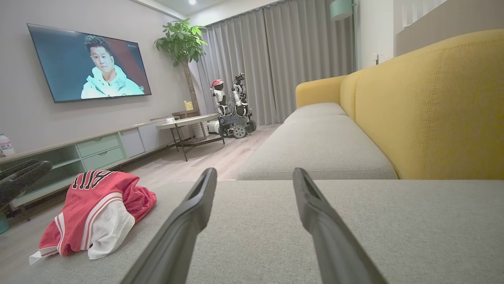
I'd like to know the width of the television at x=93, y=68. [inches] 29.3
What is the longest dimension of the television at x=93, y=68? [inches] 46.7
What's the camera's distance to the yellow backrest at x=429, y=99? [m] 0.476
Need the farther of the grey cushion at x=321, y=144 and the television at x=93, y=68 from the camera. television
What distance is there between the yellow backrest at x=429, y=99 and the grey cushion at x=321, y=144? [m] 0.388
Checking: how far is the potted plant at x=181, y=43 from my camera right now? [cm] 316.7
